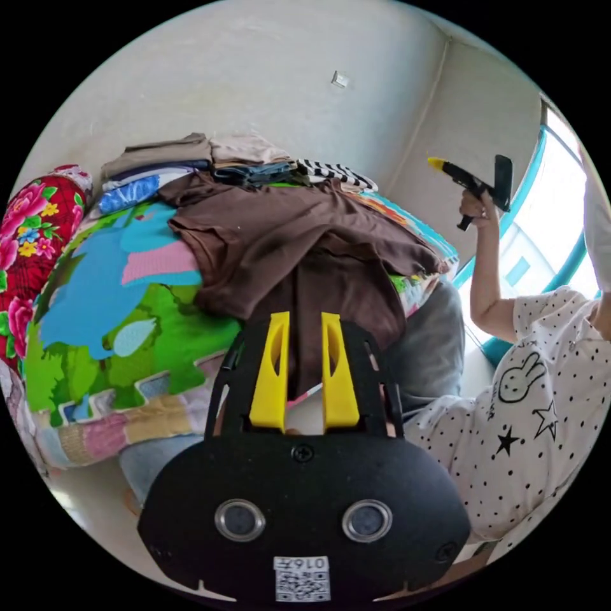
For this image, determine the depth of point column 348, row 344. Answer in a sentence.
Point column 348, row 344 has a depth from the camera of 9.4 centimetres.
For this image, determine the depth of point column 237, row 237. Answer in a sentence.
Point column 237, row 237 has a depth from the camera of 36.2 centimetres.
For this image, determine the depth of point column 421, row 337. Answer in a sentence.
Point column 421, row 337 has a depth from the camera of 53.5 centimetres.
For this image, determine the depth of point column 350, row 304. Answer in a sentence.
Point column 350, row 304 has a depth from the camera of 32.2 centimetres.
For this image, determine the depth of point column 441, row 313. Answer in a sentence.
Point column 441, row 313 has a depth from the camera of 51.3 centimetres.
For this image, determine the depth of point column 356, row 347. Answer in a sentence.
Point column 356, row 347 has a depth from the camera of 9.1 centimetres.
